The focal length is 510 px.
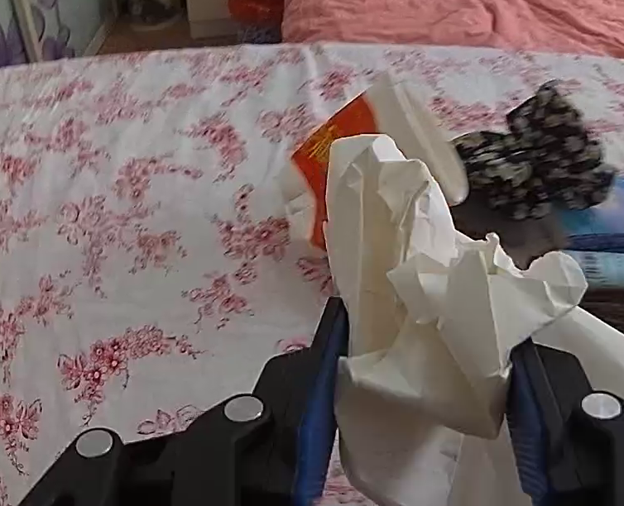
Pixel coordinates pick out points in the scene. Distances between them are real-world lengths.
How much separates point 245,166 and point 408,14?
877mm

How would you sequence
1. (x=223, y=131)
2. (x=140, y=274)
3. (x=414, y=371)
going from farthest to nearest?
(x=223, y=131) → (x=140, y=274) → (x=414, y=371)

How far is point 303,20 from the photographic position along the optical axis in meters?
1.080

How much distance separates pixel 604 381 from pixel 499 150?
0.525 feet

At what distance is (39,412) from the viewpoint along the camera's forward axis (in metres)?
0.209

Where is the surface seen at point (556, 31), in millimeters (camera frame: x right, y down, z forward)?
(557, -516, 1008)

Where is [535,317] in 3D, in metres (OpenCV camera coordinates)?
(0.043, 0.014, 0.094)

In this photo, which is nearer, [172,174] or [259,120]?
[172,174]

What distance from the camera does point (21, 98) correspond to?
0.382 metres

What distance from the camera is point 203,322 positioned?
0.793 ft

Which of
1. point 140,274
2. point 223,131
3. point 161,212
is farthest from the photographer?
point 223,131

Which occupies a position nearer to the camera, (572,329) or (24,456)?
(572,329)

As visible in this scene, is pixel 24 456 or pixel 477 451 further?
pixel 24 456

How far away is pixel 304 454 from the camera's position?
77 mm

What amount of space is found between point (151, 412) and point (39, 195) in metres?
0.174

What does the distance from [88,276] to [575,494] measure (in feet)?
0.837

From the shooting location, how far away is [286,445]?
7.8cm

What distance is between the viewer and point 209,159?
0.318 meters

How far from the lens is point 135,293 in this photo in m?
0.254

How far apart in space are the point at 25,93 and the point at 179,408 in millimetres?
328

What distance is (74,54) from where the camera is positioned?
172.8 cm

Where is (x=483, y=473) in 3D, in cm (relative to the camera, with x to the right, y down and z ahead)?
(3.6, 5.2, 10.5)

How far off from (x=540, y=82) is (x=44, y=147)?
0.393m
